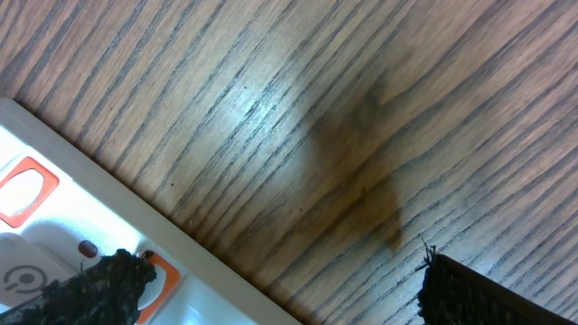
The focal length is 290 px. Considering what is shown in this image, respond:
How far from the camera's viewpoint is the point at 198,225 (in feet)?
0.400

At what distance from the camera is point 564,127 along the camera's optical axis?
101mm

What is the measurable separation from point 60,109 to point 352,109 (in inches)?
4.69

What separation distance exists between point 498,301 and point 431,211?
49 mm

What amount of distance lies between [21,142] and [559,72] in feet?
0.622

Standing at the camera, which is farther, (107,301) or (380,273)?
(380,273)

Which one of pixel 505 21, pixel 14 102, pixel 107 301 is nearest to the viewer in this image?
pixel 107 301

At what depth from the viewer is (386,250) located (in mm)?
115

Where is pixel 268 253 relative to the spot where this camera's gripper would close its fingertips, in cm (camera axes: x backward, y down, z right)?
(-2.6, 0.3, -0.7)

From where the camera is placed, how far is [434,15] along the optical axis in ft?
0.329

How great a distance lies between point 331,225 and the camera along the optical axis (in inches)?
4.56

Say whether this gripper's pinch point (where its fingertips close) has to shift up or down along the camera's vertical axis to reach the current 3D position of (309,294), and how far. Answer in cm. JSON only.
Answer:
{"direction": "down", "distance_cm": 2.1}

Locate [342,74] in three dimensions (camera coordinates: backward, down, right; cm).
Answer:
(-10.7, -3.2, 2.0)

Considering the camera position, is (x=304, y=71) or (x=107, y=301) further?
(x=304, y=71)

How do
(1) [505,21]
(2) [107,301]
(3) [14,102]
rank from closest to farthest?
(2) [107,301] < (1) [505,21] < (3) [14,102]

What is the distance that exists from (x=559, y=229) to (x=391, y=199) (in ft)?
0.202

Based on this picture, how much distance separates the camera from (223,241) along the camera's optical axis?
0.122 meters

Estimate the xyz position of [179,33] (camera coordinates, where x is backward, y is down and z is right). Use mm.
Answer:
(-110, -48, -41)

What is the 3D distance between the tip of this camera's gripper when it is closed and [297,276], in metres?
0.030

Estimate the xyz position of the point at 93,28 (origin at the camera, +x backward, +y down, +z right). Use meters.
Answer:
(-0.114, -0.052, -0.076)

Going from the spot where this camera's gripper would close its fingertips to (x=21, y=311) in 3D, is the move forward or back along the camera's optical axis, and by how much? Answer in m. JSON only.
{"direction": "back", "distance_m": 0.038}

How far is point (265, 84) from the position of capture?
4.33 inches

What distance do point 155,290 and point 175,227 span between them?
0.98 inches

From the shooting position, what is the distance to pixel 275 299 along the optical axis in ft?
0.405

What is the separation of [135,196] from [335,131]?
0.278 ft

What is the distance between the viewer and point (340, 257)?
0.386 ft

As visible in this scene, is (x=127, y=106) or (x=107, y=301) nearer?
(x=107, y=301)
